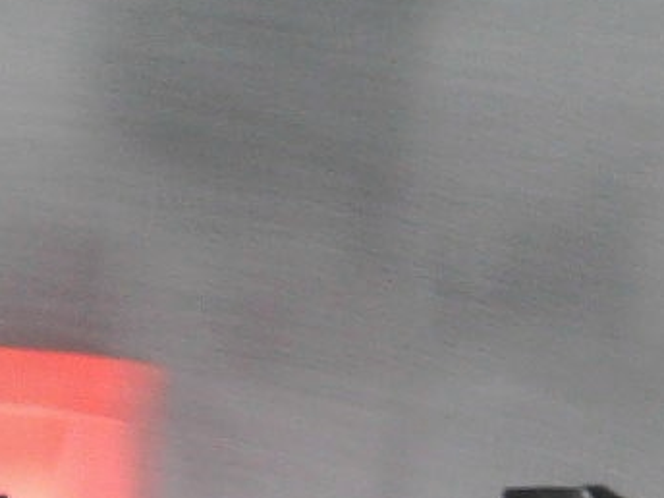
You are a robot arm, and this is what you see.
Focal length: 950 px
- depth of the spot at pixel [495, 97]
a: 83 centimetres
b: 19 centimetres
c: 9 centimetres
d: 39 centimetres
- b: 19 centimetres
- In three-dimensional space, how far apart are the spot at pixel [315, 29] and the spot at pixel [394, 197]?
a: 4 centimetres
b: 7 centimetres
- a: 4 centimetres
- Find the depth of the spot at pixel [93, 207].
a: 12 centimetres
b: 19 centimetres
c: 30 centimetres
d: 8 centimetres
- b: 19 centimetres
- How far off is the spot at pixel [31, 371] from whoever took this picture?
a: 32 centimetres
b: 19 centimetres
- b: 19 centimetres
- Can you tell how far the spot at pixel [497, 87] is from the camera?
a: 33 centimetres
b: 57 centimetres
c: 19 centimetres
- c: 19 centimetres
